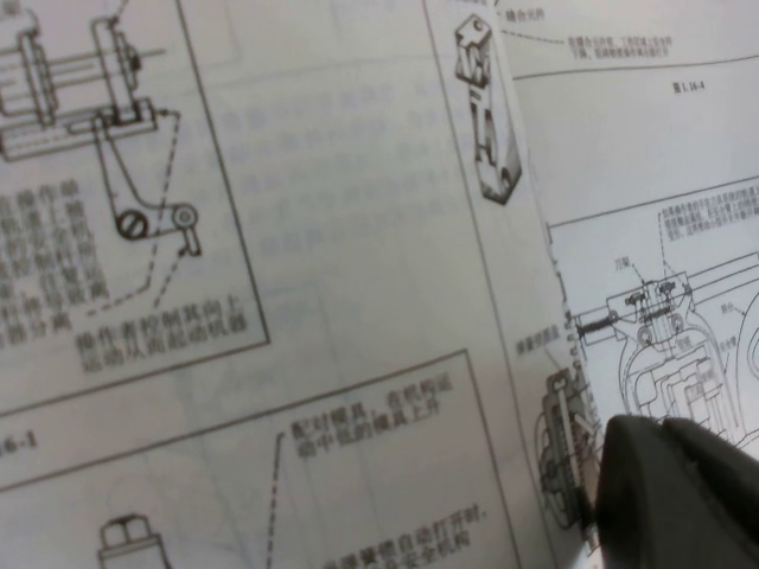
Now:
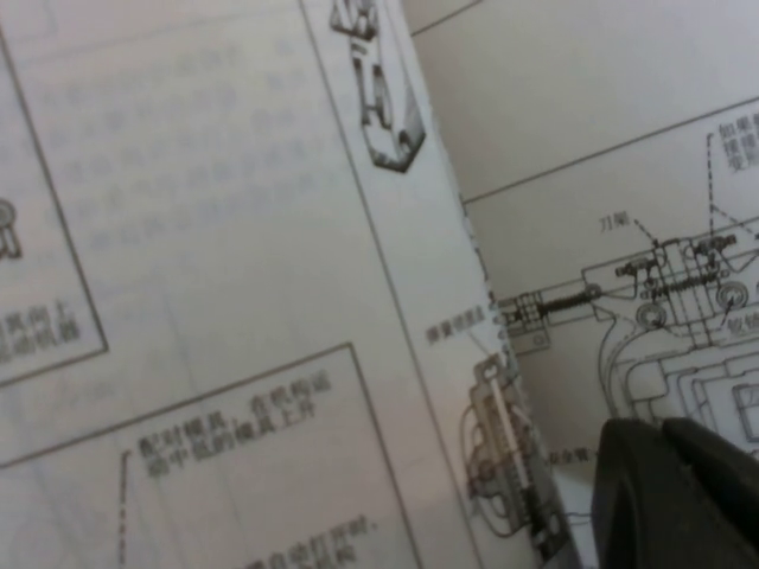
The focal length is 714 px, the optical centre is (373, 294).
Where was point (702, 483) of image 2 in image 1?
on the gripper
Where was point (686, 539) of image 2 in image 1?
on the gripper
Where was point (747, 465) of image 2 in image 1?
on the gripper
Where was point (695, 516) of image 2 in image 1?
on the gripper
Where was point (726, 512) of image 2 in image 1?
on the gripper
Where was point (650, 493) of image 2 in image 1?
on the gripper
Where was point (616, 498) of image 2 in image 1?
on the gripper
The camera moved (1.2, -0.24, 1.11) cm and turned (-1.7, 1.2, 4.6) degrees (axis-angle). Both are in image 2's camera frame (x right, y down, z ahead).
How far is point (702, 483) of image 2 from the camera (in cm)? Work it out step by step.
Same point in image 1: it moves with the camera, so can't triangulate
Depth: about 9.3 cm
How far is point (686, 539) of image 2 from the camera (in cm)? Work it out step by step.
Same point in image 1: it moves with the camera, so can't triangulate
Depth: about 7.7 cm
